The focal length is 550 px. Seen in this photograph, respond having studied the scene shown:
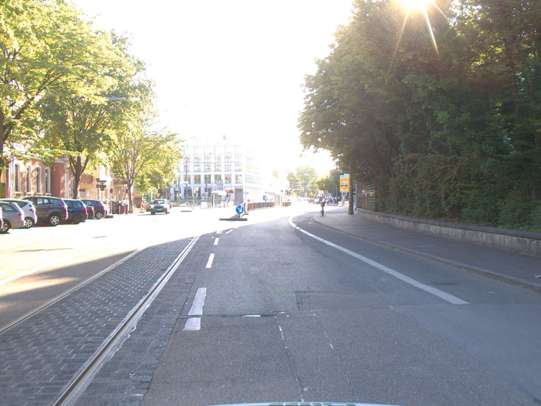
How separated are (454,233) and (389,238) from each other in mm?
2523

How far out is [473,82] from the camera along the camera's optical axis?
16.2 metres

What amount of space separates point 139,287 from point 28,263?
5.54 meters

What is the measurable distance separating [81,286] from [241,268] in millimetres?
3750

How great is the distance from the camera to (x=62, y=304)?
27.6ft

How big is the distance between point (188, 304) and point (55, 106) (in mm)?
32839

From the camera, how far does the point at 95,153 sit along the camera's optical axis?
38.7 meters

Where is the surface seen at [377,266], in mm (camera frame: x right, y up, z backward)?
(2542, -1428, -12894)

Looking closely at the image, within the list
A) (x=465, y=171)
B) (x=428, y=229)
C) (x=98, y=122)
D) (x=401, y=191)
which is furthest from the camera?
(x=98, y=122)

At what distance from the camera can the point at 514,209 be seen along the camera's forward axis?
1692 cm

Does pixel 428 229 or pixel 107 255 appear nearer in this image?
pixel 107 255

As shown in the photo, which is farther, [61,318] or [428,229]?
[428,229]

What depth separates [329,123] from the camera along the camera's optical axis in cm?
3304

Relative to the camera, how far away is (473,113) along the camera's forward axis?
629 inches

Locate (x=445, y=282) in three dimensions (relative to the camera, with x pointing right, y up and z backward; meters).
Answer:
(3.45, -1.49, -10.65)

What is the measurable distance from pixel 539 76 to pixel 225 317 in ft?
39.7

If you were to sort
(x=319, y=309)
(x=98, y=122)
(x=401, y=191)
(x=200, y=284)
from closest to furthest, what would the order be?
(x=319, y=309)
(x=200, y=284)
(x=401, y=191)
(x=98, y=122)

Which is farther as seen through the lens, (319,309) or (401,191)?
(401,191)

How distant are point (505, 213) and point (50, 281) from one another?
44.3 ft

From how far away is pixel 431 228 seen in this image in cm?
2192

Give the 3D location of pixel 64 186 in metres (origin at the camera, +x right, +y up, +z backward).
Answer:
(-19.45, 1.45, -51.96)

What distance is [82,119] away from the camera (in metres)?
37.7

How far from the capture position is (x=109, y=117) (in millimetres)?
40635
